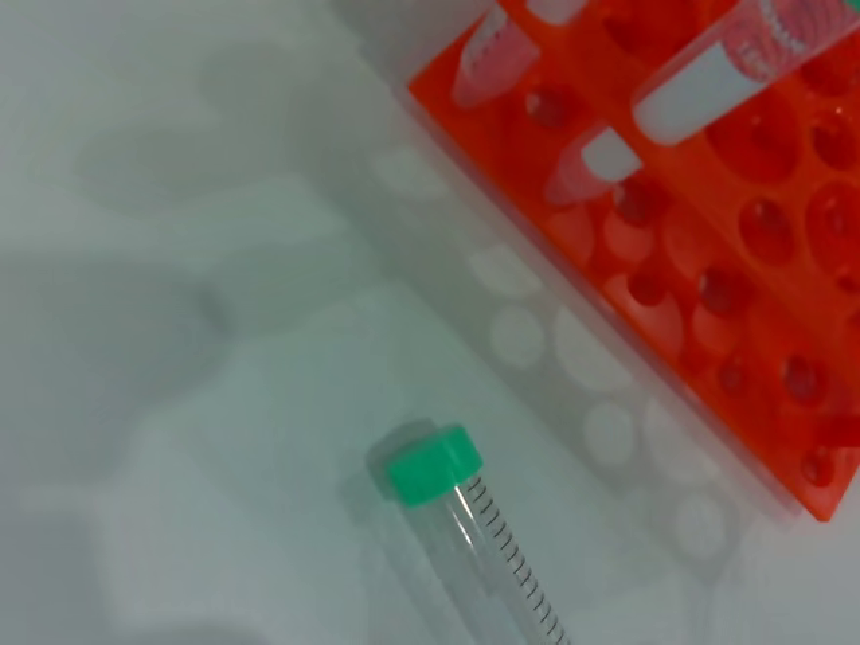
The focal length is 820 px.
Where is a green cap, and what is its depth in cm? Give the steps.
Pixel: (444, 460)
Edge pixels: (393, 487), (475, 446)
Size in pixels = sqrt((475 - 393)**2 + (487 - 446)**2) = 92 px
Physical size ~ 2.1 cm
Depth = focal length * physical size / size in pixels = 820 * 2.1 / 92 = 18.7 cm
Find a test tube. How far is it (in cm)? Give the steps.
Pixel: (491, 583)
Edge pixels: (435, 571), (512, 533)
Size in pixels = sqrt((512 - 435)**2 + (571 - 533)**2) = 86 px
Physical size ~ 2.1 cm
Depth = focal length * physical size / size in pixels = 820 * 2.1 / 86 = 20.0 cm
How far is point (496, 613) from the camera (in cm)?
19.3
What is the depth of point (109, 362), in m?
0.178
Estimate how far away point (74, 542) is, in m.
0.167
